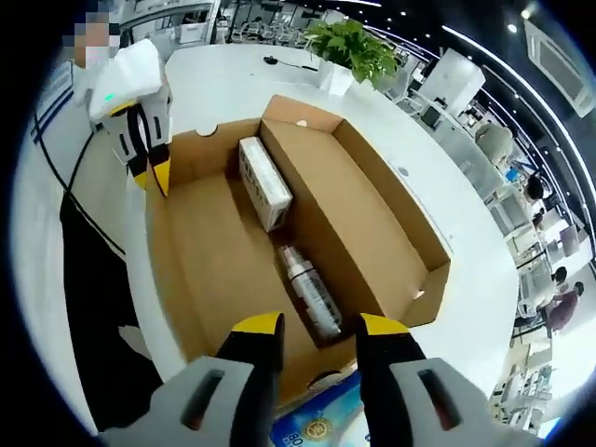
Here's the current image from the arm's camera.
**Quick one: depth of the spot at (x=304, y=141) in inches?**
Around 10.0 inches.

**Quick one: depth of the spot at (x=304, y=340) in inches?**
Around 7.8 inches.

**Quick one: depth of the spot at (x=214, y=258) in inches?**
Around 8.4 inches.

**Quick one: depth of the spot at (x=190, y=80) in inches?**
Around 17.0 inches.

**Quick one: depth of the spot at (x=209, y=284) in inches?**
Around 7.7 inches.

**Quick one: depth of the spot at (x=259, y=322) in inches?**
Around 3.5 inches.

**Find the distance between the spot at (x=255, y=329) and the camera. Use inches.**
Around 3.2 inches.

